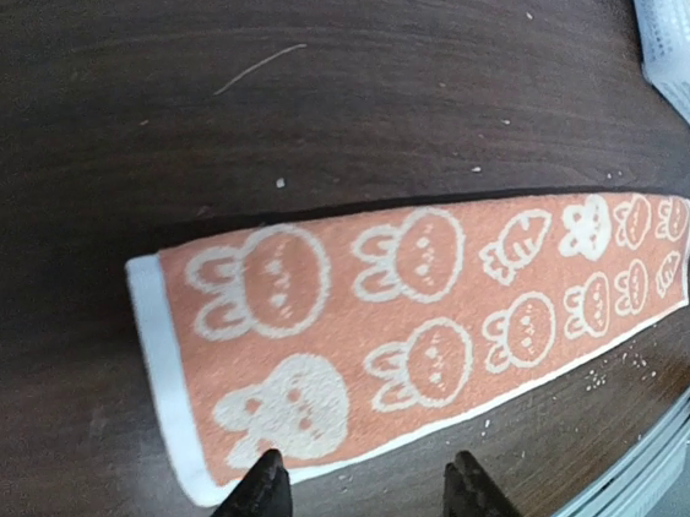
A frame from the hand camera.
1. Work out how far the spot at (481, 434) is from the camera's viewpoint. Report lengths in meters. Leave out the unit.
0.237
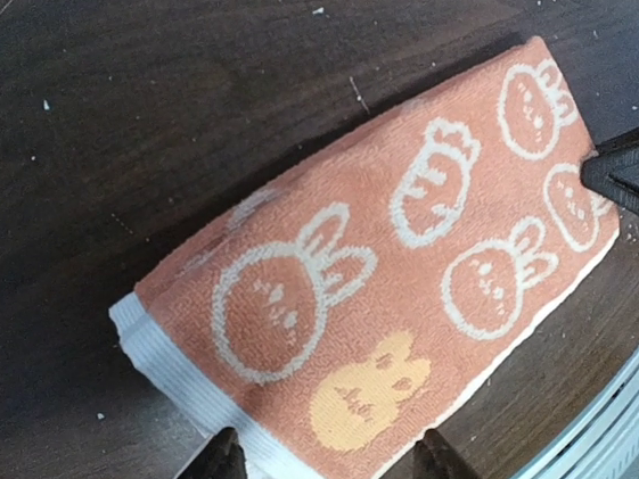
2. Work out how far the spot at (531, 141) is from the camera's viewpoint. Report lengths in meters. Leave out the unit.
0.168
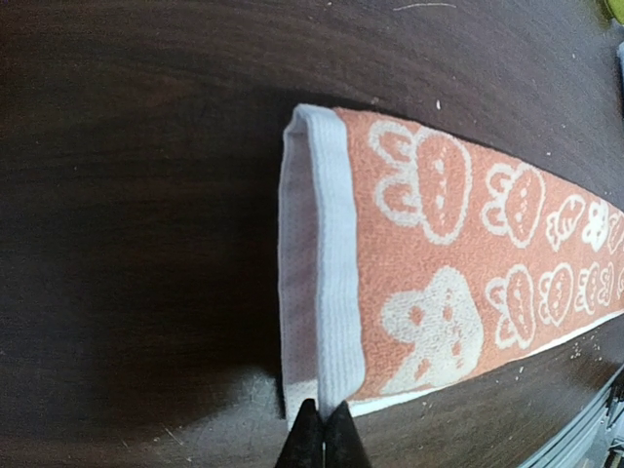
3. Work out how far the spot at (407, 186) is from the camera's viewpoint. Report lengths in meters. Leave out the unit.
0.124
